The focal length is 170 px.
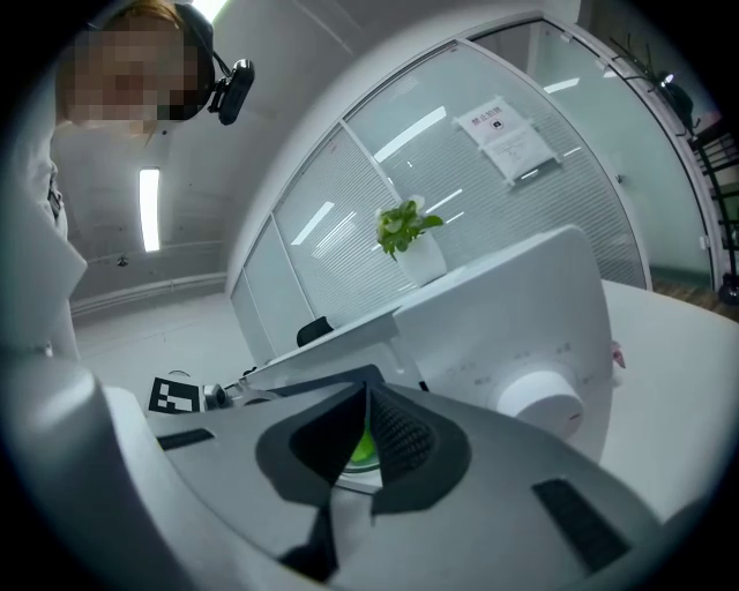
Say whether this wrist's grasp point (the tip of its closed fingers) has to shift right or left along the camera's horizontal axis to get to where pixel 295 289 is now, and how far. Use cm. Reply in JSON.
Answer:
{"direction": "left", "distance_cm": 71.5}

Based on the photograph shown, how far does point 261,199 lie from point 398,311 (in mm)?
2236

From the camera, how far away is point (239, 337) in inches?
102.64

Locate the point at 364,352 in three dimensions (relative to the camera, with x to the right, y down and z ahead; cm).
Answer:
(-0.6, 4.4, 13.1)

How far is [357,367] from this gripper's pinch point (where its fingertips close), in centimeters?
3.2

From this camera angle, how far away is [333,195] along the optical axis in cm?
114.1

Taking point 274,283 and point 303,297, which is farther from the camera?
point 274,283

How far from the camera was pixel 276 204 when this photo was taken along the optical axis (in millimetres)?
1480

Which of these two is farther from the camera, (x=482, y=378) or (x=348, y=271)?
(x=348, y=271)

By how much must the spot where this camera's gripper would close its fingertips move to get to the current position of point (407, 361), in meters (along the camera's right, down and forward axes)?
(0.031, -0.006, 0.010)

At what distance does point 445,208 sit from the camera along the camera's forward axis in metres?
0.810

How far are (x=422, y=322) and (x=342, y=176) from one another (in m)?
1.337

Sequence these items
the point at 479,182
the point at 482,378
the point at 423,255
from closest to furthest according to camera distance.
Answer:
1. the point at 482,378
2. the point at 423,255
3. the point at 479,182

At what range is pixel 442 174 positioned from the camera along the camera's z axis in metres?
0.776

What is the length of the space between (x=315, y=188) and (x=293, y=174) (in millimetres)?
325

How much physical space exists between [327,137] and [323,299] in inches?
51.53

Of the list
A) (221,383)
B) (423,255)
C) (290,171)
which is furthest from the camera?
(221,383)

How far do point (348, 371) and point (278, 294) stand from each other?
184.7cm

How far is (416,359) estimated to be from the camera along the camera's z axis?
0.080 m

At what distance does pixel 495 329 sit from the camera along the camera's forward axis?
0.062 m

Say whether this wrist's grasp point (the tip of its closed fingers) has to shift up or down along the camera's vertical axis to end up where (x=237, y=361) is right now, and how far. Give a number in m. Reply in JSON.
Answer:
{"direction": "down", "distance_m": 1.084}

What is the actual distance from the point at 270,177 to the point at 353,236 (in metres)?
1.318

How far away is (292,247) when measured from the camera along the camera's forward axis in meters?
1.457

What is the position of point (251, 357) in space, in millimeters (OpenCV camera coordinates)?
(-2137, 1089, 2604)

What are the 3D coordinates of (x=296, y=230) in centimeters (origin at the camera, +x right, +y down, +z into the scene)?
(-66.9, -57.4, 140.0)

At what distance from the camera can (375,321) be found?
120mm
